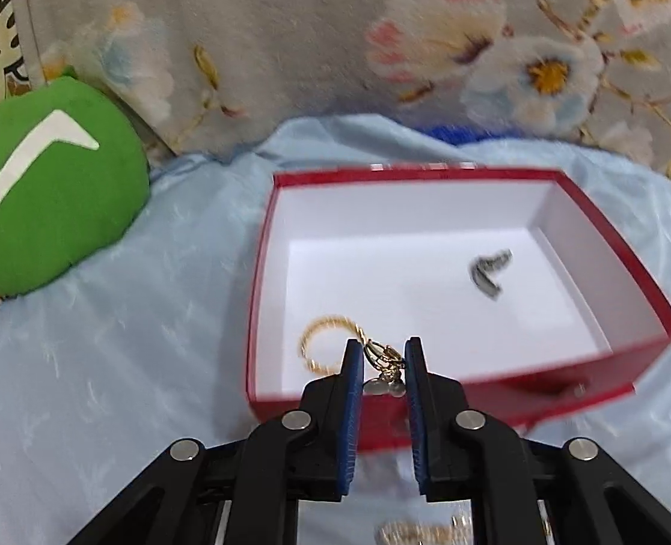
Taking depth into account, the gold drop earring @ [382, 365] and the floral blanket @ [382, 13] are 42 cm apart.
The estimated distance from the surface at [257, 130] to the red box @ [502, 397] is 47 cm.
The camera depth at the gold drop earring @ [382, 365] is 13 cm.
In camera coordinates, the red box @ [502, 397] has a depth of 20 cm.
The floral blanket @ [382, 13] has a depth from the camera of 36 cm.
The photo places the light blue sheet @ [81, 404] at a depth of 27 cm.
